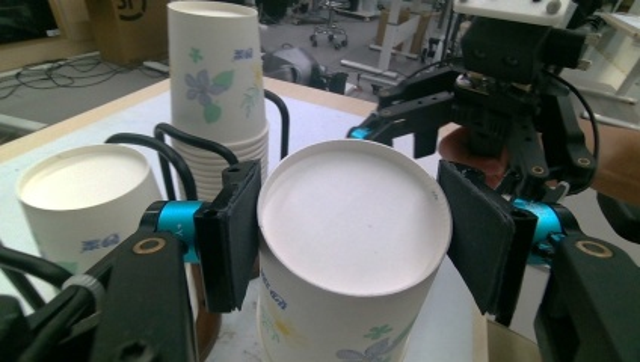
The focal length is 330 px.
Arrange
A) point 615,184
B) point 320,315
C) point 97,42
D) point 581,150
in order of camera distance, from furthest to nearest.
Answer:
point 97,42 > point 615,184 > point 581,150 > point 320,315

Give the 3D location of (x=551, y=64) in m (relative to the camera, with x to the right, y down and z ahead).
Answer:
(0.125, -0.063, 0.176)

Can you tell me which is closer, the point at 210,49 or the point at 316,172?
the point at 316,172

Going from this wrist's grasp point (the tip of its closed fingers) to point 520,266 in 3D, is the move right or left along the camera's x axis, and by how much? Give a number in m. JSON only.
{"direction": "right", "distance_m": 0.035}

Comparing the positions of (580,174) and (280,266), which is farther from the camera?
(580,174)

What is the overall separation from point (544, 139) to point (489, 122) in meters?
0.03

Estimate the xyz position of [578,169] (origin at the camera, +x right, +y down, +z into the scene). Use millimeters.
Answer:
(127, -6, 159)

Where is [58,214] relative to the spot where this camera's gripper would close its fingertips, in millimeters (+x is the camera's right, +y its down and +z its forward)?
(-119, 7, 22)

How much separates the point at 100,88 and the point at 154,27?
2.101 feet

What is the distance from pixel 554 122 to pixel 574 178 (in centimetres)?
3.6

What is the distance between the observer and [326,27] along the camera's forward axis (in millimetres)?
3711

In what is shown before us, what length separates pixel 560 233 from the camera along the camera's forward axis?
0.08 metres

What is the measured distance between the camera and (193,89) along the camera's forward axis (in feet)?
0.67

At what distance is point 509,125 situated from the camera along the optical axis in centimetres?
18.9

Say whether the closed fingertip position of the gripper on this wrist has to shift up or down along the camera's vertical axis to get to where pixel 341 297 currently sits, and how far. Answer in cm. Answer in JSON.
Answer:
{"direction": "down", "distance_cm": 1.9}

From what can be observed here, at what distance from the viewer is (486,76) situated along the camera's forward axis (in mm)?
202

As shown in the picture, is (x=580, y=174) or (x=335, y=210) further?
(x=580, y=174)

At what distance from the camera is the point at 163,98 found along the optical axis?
0.53 metres

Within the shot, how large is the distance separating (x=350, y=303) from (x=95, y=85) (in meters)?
2.48

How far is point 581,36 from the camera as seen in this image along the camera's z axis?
0.521 feet

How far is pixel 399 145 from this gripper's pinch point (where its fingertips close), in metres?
0.39

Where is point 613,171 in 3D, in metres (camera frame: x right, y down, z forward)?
(0.217, -0.007, 0.240)

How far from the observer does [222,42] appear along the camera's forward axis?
19.2 cm

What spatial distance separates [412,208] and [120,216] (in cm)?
12.9

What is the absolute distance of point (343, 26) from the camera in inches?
159.78

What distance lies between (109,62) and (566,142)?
284.3 centimetres

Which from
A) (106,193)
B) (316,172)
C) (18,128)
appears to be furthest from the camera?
(18,128)
